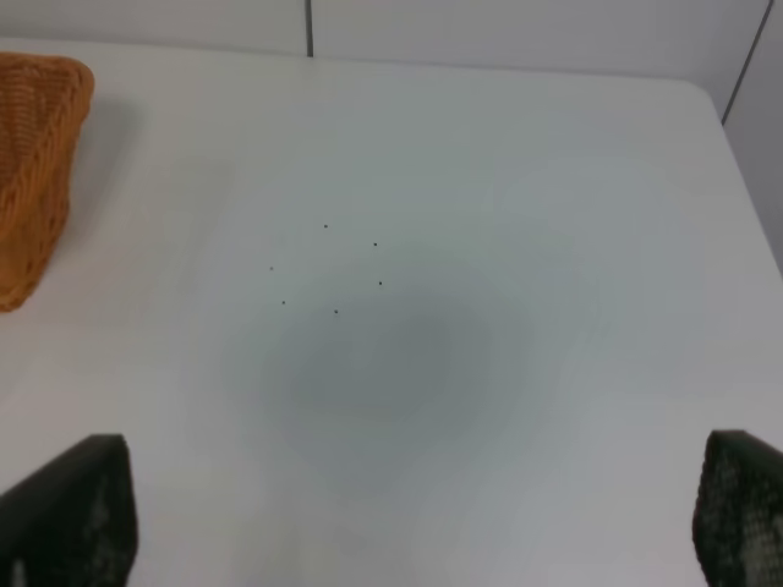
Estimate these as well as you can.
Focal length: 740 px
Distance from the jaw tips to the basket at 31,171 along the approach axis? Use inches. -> That'd be 13.5 inches.
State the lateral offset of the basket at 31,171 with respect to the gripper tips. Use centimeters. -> Close to 20.6 centimeters to the left.
